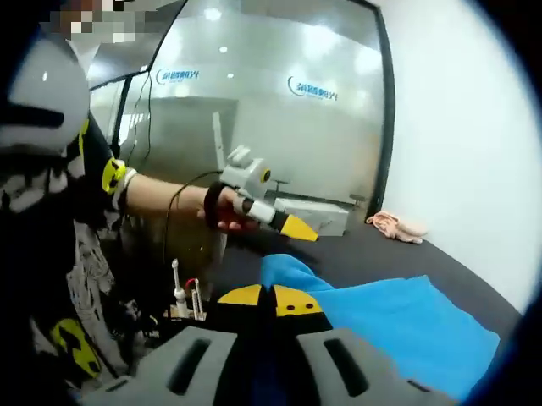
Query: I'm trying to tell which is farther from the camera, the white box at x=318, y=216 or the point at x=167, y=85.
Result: Farther: the point at x=167, y=85
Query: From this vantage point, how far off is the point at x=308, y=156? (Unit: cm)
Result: 76.4 cm or so.
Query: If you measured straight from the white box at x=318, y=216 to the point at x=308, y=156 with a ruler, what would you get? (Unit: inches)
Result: Best guess: 16.9 in.
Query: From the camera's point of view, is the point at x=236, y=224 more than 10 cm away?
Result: yes
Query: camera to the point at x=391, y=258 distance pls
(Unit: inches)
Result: Roughly 13.3 in.
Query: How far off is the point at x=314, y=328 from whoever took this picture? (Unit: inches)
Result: Approximately 2.4 in.
